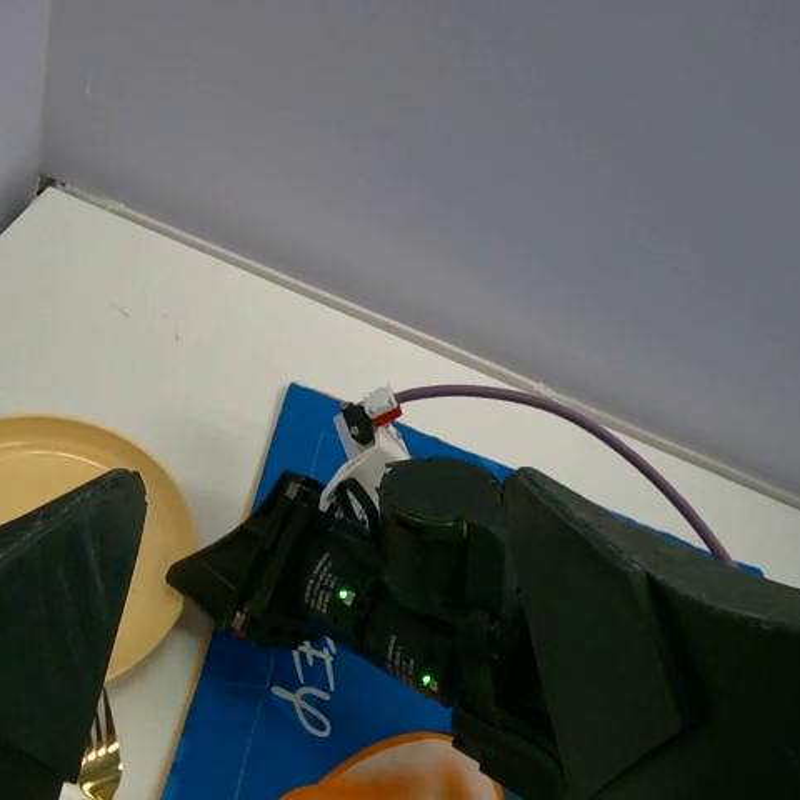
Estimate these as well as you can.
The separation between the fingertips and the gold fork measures 314 mm.
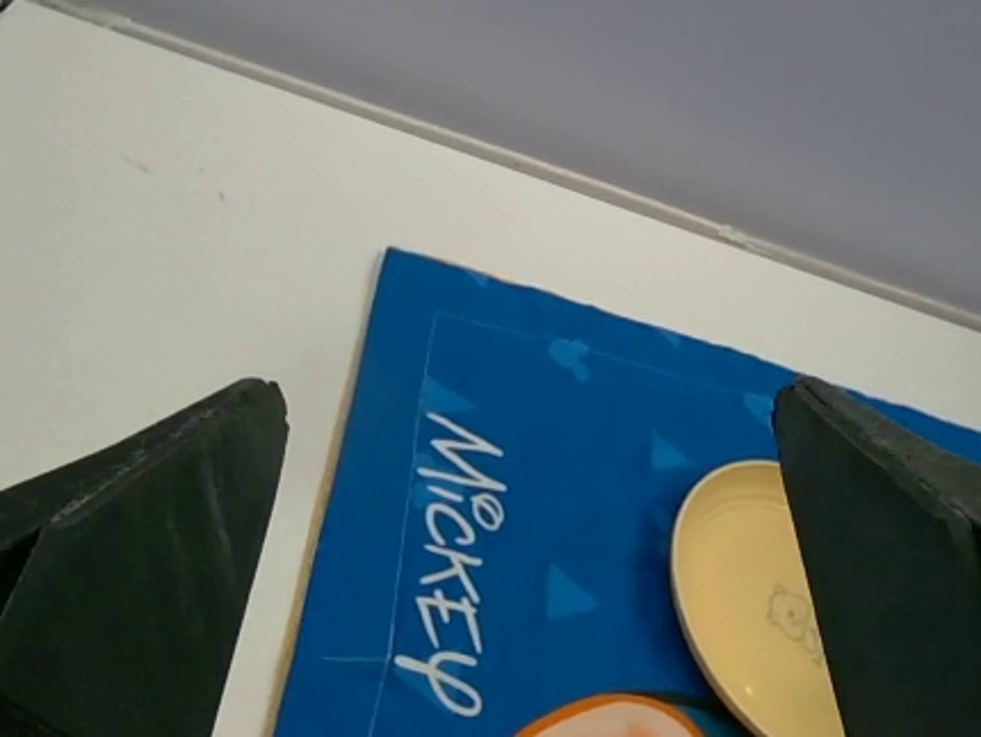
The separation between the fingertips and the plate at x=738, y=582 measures 431 mm.
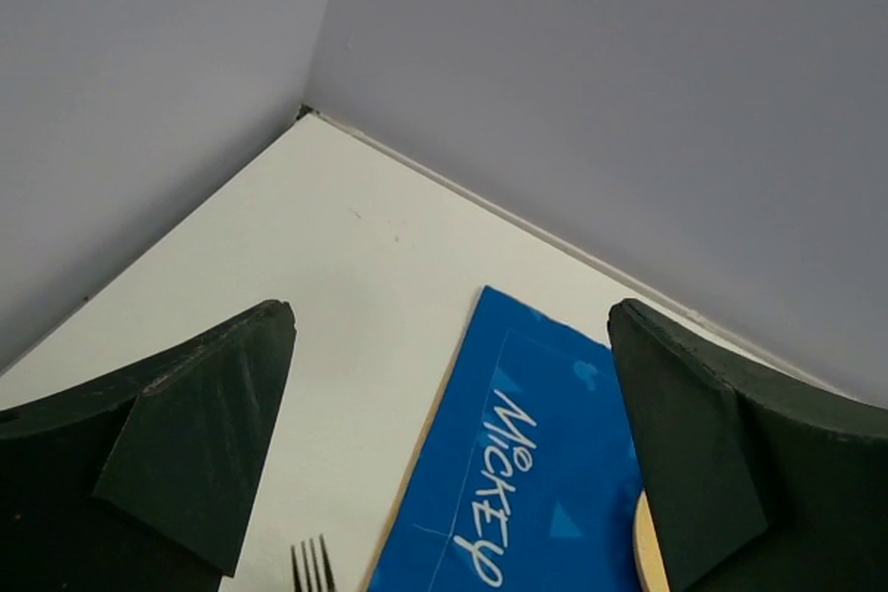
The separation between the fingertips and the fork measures 325 mm.
